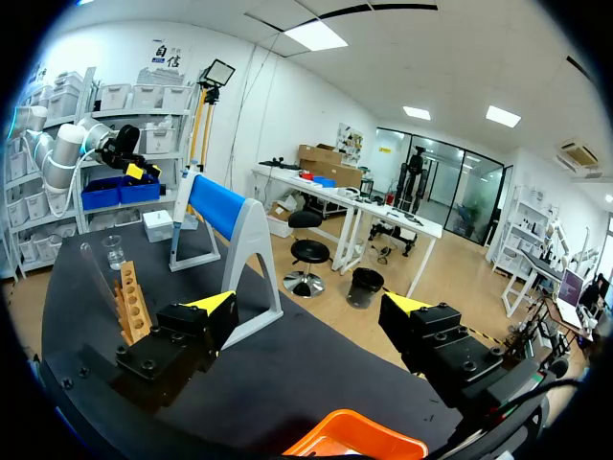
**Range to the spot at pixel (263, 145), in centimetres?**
About 288.0 cm

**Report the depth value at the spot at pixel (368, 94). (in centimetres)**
About 355.0 cm

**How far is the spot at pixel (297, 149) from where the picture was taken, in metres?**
About 3.433 m

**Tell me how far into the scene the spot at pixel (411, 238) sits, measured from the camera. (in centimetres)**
About 270.5 cm

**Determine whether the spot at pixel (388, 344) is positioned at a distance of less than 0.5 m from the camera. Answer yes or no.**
No

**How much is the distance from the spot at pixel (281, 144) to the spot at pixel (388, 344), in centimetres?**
About 310.0 cm

